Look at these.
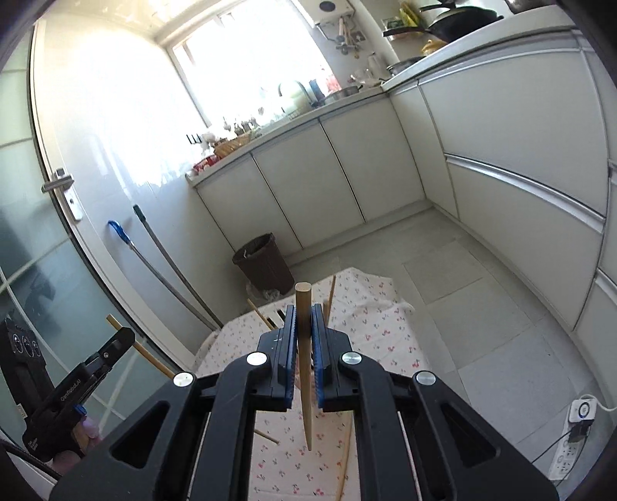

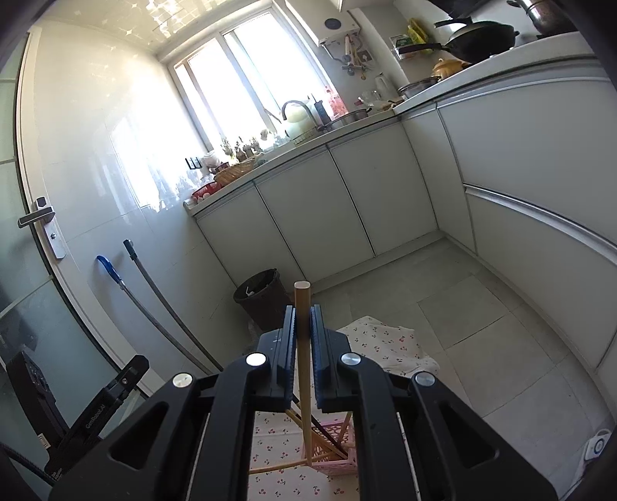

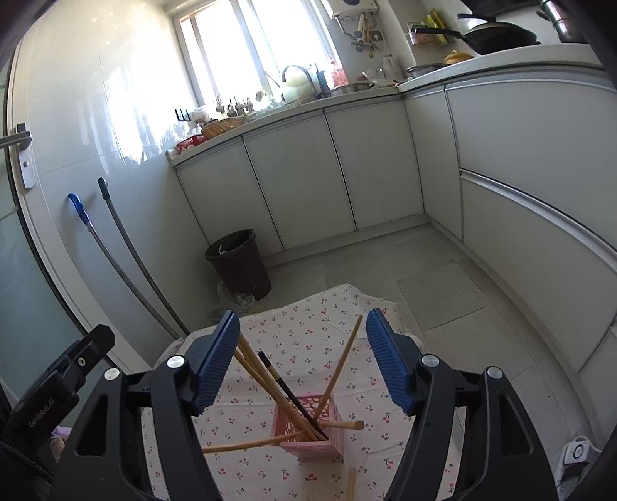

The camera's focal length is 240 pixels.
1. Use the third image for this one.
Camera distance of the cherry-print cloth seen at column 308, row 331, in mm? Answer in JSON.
{"answer_mm": 499}
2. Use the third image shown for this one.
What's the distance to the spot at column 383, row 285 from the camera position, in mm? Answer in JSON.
{"answer_mm": 950}
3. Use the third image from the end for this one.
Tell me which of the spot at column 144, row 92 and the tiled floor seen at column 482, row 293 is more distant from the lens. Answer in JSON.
{"answer": "spot at column 144, row 92"}
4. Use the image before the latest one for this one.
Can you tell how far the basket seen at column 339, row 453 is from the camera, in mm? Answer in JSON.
{"answer_mm": 271}
